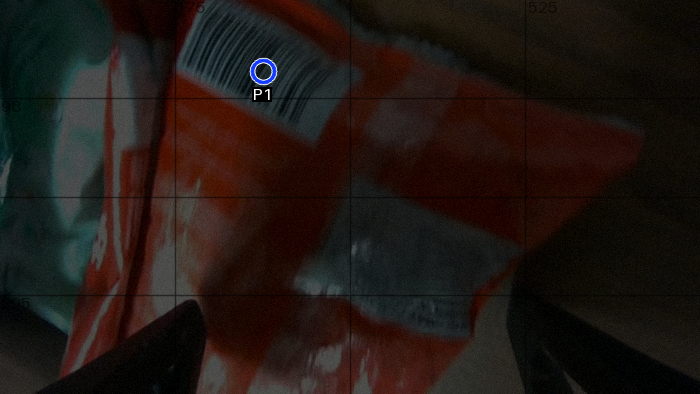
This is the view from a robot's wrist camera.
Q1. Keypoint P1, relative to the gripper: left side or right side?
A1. Left

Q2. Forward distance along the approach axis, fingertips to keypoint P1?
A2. 10 mm

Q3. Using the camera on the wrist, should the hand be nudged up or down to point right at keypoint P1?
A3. Up

